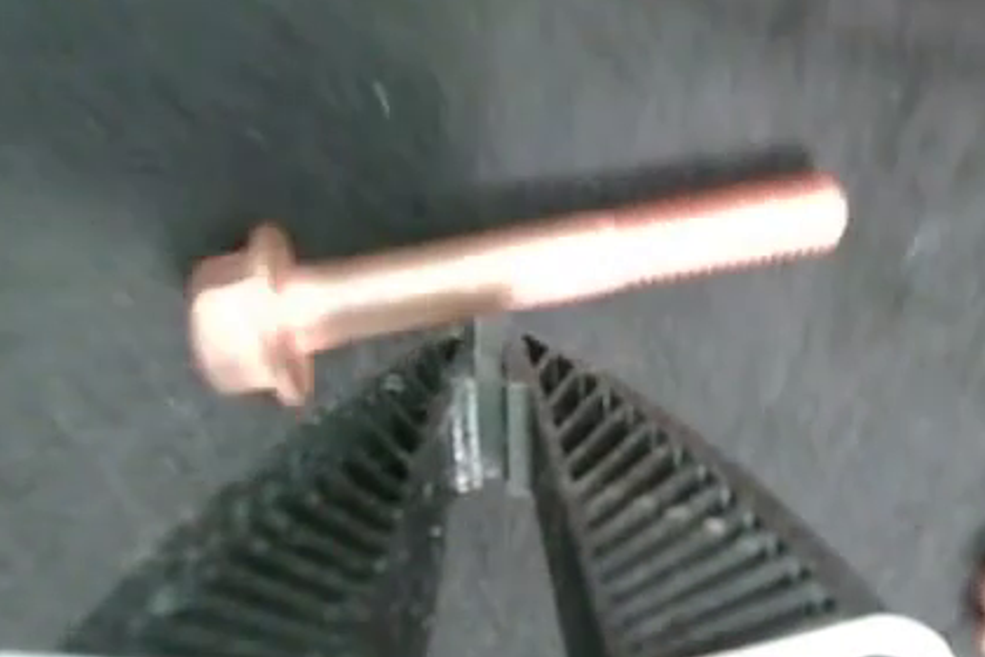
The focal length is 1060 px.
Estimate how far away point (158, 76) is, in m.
0.13
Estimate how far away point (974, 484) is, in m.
0.16
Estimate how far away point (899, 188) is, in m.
0.14
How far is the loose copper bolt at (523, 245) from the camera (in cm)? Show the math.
Physical span ≈ 7.5 cm
Edges: (189, 341), (753, 180)
Apparent span = √((753 − 189)² + (341 − 180)²) = 587 px
Depth = focal length × physical span / apparent span = 1060 × 7.5 / 587 = 13.5 cm
